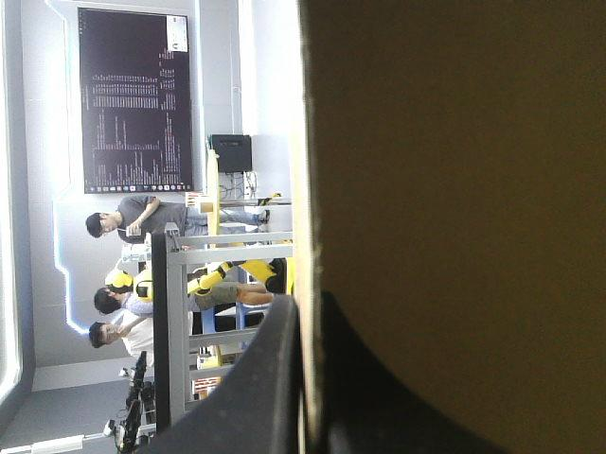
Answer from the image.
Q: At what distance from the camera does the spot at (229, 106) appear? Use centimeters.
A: That's 538.2 centimeters.
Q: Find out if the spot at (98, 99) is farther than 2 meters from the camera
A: yes
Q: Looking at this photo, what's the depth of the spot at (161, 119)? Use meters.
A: I'd say 5.175 meters.
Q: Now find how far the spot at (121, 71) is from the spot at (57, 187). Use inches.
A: About 55.2 inches.
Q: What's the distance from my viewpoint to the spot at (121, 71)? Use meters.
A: 5.038 meters.
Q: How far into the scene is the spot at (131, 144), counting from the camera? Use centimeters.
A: About 510.7 centimeters from the camera.
